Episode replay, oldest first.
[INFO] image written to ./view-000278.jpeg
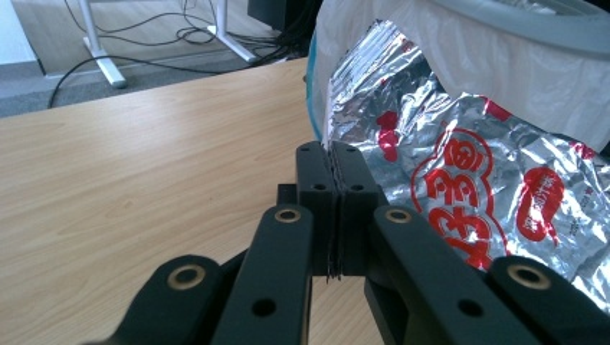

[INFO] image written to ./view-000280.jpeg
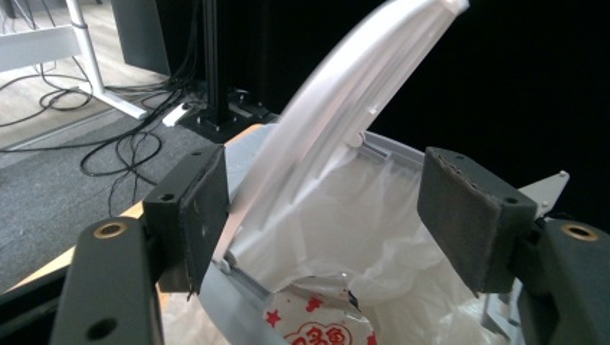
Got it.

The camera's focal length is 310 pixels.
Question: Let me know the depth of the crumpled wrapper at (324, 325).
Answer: 0.26 meters

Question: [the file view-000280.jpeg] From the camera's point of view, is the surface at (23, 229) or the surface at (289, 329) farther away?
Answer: the surface at (23, 229)

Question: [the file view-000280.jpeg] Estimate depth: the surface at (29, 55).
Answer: 1.44 meters

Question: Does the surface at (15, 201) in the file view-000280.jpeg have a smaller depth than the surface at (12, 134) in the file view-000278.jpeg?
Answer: no

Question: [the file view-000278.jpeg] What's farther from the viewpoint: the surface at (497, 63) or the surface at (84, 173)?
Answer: the surface at (84, 173)

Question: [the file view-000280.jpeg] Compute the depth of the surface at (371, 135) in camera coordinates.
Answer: 0.24 meters

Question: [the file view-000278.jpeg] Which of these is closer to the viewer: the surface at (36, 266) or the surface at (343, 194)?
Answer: the surface at (343, 194)

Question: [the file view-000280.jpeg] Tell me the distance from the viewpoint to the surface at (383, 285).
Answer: 0.26 meters

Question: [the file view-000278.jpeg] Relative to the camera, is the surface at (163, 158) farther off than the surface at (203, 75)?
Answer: no

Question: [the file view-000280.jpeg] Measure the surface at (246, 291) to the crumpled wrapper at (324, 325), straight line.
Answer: 0.15 meters

